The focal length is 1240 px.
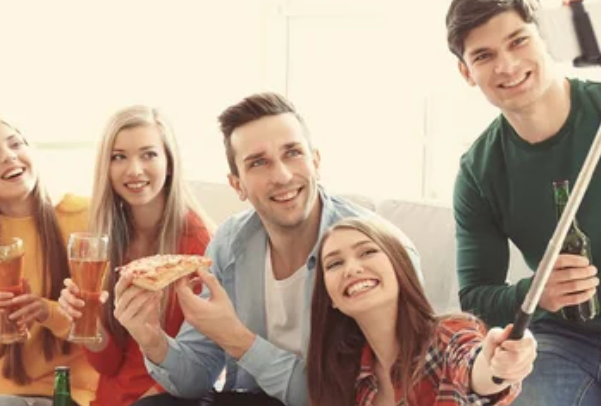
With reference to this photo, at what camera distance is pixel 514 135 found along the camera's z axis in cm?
262

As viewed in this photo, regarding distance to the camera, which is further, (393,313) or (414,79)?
(414,79)

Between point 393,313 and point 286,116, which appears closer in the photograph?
point 393,313

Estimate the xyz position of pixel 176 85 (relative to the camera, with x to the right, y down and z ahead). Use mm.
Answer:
(-559, -532, 5566)

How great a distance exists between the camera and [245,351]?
2.62m

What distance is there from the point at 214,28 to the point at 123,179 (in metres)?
2.72

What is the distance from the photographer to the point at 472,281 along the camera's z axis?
108 inches

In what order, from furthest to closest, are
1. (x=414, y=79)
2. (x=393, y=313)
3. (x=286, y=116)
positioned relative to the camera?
(x=414, y=79) → (x=286, y=116) → (x=393, y=313)

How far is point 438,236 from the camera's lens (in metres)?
3.11

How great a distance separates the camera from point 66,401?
2381mm

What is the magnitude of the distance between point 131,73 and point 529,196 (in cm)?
314

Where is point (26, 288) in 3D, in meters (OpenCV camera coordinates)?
(-0.65, 0.20, 2.92)

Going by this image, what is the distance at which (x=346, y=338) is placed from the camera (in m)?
2.41

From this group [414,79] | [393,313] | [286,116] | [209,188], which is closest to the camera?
[393,313]

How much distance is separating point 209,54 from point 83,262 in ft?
9.86

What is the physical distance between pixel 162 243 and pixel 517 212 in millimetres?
881

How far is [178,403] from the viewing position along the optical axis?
2.79m

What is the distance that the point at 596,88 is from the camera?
2.57m

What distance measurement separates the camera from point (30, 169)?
10.4 feet

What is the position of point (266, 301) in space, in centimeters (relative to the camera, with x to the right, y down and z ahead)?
(-8, 23, 283)

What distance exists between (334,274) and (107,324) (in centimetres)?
85

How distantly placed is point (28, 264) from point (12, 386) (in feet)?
1.03

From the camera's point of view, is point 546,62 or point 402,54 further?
point 402,54
